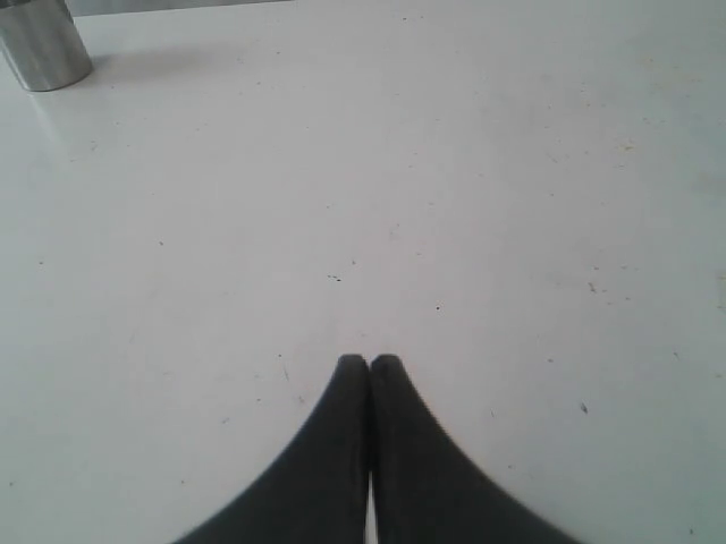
From the small steel cup seen at (44,47), how far is pixel (266,382) (millimetres)? No need to be exact.
426
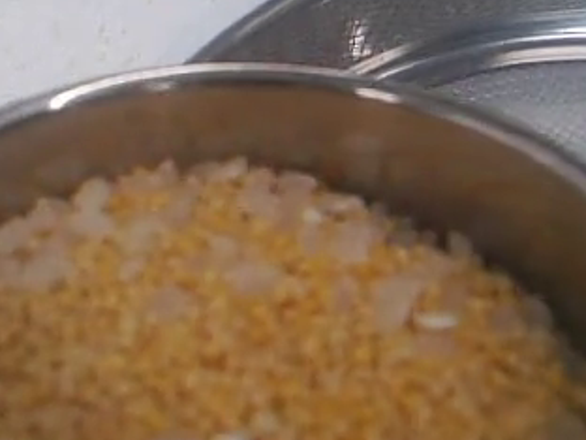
From pixel (515,66), how far is pixel (335,427) (millimetres)? No need to be exact.
180
